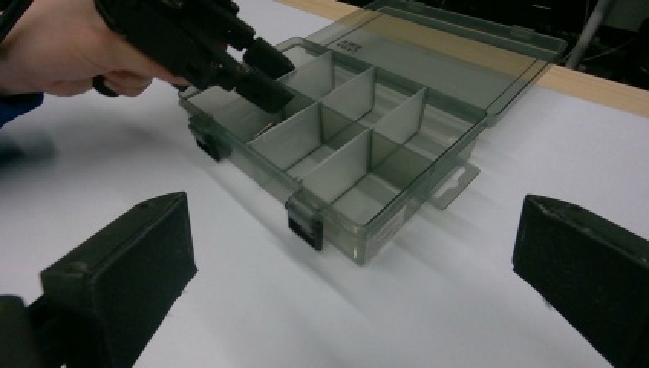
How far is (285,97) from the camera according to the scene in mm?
250

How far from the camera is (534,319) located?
16.9 cm

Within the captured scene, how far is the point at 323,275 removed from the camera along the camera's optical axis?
193mm

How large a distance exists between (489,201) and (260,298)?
15.9cm

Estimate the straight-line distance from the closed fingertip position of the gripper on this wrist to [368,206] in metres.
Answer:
0.114

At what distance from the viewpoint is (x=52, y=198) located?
0.248m

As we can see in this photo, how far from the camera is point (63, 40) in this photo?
0.680ft

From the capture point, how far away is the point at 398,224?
0.201 m

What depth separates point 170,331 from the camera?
17.6 cm

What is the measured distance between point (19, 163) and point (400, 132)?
31.7cm

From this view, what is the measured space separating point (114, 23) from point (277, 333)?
0.650 feet

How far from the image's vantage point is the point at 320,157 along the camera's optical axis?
0.260m

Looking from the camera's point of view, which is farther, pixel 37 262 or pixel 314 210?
pixel 37 262

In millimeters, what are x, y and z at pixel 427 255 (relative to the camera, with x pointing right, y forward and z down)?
(62, 198, 43)

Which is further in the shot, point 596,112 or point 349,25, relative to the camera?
point 349,25

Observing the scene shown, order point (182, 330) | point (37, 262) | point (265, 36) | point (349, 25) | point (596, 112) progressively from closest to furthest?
point (182, 330)
point (37, 262)
point (596, 112)
point (349, 25)
point (265, 36)

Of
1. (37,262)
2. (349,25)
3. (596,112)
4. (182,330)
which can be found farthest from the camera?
(349,25)

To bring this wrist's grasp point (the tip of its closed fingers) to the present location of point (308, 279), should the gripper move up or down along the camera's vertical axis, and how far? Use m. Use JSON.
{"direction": "down", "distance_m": 0.049}

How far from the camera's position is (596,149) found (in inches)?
9.75

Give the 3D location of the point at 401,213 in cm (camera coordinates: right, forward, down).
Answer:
(4.4, 19.0, 1.7)

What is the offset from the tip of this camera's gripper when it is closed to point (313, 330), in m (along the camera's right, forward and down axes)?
(-0.015, 0.060, 0.070)

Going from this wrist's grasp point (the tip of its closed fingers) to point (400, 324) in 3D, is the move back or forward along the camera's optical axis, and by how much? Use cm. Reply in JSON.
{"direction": "forward", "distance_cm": 5.9}

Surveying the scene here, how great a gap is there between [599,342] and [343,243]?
129 mm

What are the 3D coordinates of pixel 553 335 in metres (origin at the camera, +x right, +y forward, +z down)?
(0.114, 0.164, 0.075)

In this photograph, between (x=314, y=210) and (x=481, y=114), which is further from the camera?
(x=481, y=114)

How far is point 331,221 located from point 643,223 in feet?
0.636

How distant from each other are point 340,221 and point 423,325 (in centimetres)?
6.8
